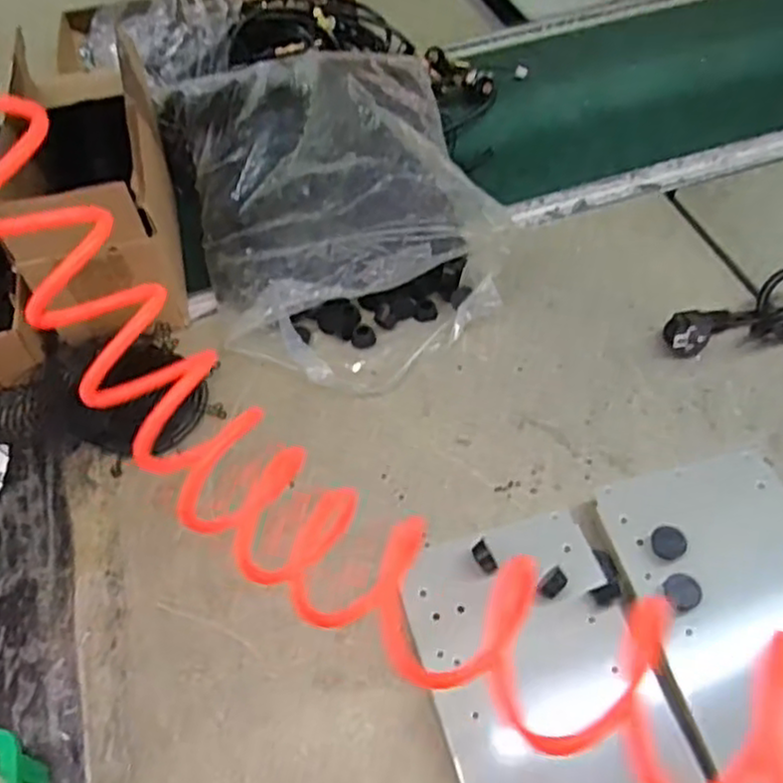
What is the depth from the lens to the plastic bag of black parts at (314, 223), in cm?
73.0
